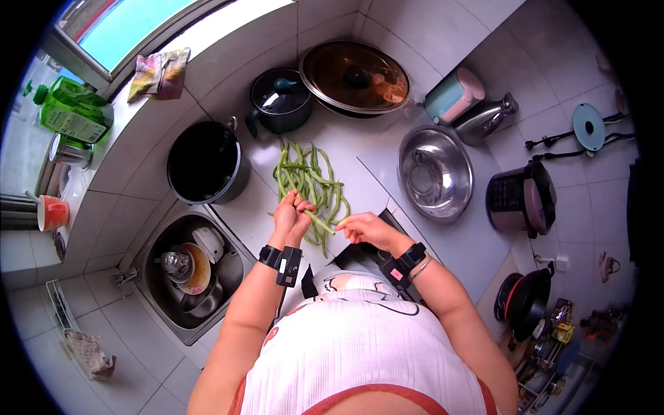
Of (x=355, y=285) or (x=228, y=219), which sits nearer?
(x=355, y=285)

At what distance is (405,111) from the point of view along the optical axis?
567mm

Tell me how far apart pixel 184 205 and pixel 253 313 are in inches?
18.37

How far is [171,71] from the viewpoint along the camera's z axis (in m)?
0.27

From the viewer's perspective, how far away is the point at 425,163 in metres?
0.67

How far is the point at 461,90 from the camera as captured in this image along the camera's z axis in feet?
1.56

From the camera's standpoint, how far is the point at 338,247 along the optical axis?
0.64 m

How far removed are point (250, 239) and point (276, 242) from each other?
254 mm

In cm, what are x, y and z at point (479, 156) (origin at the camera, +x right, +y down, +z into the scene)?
(64.3, -22.9, 65.9)

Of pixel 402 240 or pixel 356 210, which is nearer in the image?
pixel 402 240

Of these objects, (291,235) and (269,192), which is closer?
(291,235)

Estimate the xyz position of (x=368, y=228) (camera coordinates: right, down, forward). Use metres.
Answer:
(0.096, 0.031, 0.414)

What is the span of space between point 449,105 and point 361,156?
373mm

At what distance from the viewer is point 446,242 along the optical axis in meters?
0.65

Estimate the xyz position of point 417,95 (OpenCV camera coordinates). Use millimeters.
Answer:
(297, -357, 525)

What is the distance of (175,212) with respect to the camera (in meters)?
0.58

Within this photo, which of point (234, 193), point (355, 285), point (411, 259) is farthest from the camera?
point (234, 193)

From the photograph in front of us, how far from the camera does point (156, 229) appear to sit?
57.4cm

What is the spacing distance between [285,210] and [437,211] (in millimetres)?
522

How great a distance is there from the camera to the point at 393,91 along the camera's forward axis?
1.782ft

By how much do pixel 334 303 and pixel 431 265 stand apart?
0.684 ft

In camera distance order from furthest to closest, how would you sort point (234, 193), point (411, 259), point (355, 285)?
point (234, 193) → point (355, 285) → point (411, 259)

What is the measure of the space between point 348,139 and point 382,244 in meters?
0.37
